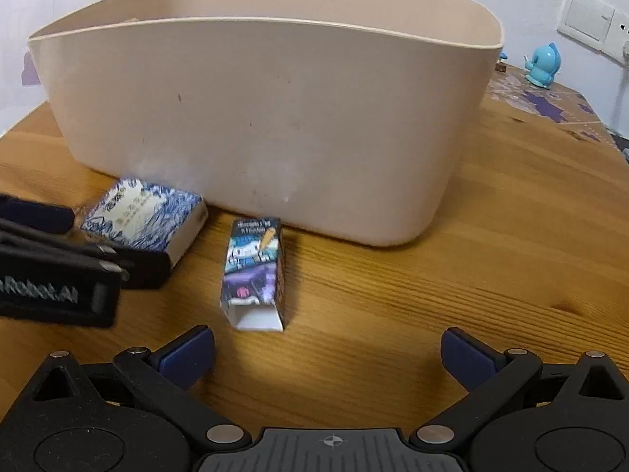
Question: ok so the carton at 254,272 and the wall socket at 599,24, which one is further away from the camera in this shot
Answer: The wall socket is further away.

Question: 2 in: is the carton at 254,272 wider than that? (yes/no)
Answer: No

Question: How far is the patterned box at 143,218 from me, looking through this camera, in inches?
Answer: Its depth is about 6.6 in.

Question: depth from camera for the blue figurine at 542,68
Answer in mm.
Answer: Maybe 401 mm.

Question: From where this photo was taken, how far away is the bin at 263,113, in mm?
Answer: Estimated at 132 mm.

